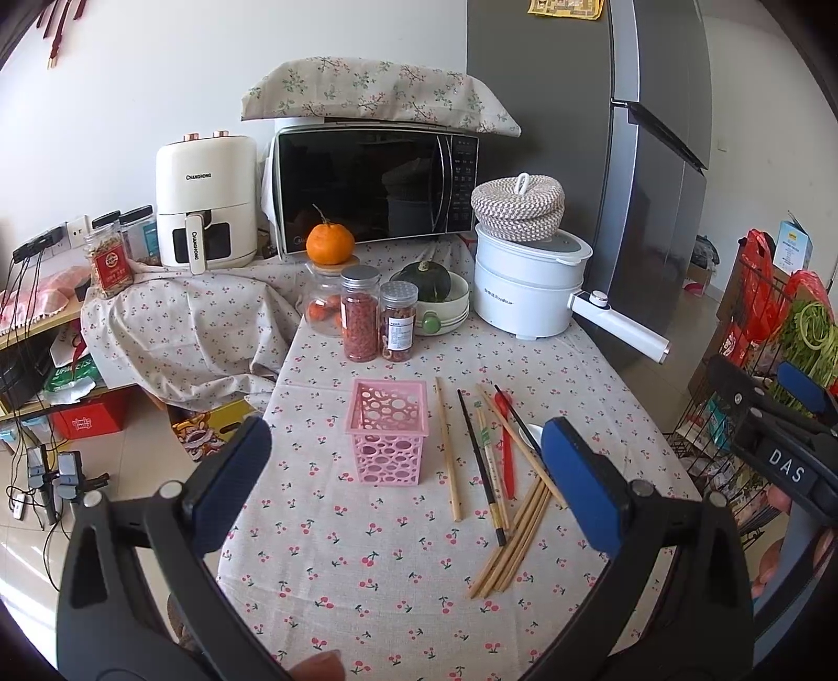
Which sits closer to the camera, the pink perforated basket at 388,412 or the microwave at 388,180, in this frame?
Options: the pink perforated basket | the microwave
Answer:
the pink perforated basket
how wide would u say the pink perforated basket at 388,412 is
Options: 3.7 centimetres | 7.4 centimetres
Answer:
7.4 centimetres
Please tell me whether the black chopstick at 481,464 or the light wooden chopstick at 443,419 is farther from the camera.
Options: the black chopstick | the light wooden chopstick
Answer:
the light wooden chopstick
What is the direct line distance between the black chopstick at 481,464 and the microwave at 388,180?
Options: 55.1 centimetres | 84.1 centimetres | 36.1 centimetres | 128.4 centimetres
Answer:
55.1 centimetres
